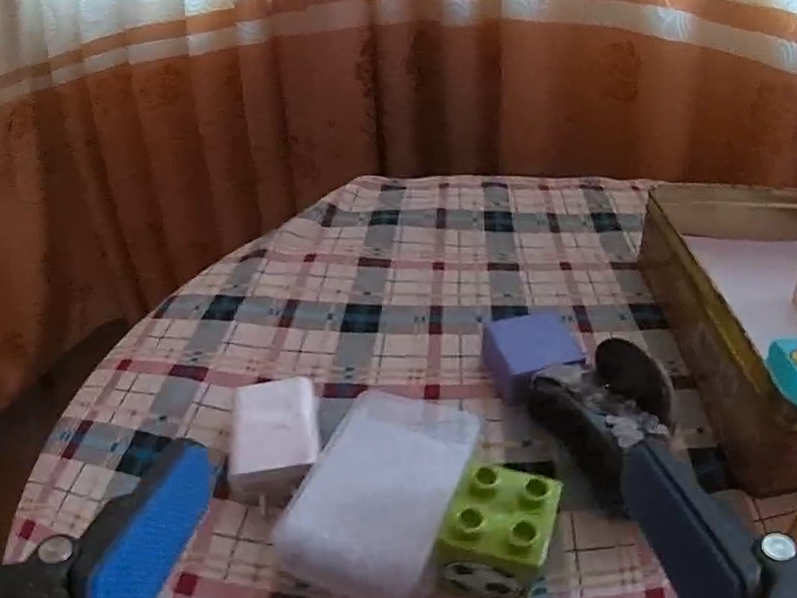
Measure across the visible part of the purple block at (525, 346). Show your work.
Real span ≈ 4.6 cm
Edge pixels: (486, 371), (565, 322)
Span in pixels = sqrt((565 - 486)^2 + (371 - 322)^2) = 93 px
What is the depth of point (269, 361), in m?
0.244
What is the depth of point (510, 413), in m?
0.217
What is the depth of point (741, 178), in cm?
47.5
